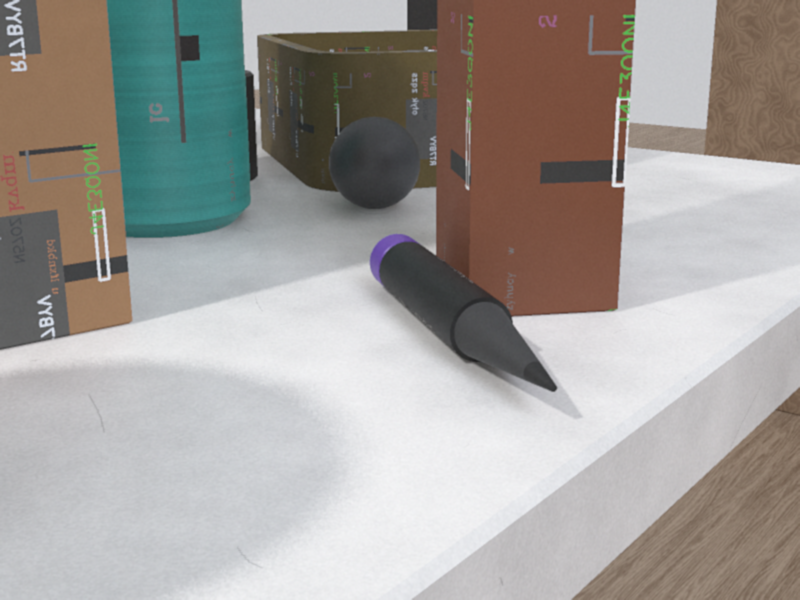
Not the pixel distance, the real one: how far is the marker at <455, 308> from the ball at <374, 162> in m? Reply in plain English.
Just about 0.15 meters.
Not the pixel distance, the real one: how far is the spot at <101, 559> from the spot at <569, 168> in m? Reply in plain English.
Just about 0.15 meters.
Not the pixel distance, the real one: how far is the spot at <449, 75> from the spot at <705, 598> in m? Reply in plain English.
Just about 1.14 meters.
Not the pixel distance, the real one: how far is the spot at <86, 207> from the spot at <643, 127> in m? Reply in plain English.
Just about 4.94 meters.
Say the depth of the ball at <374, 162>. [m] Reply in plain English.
Approximately 0.37 meters.
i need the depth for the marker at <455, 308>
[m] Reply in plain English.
That's 0.24 meters.
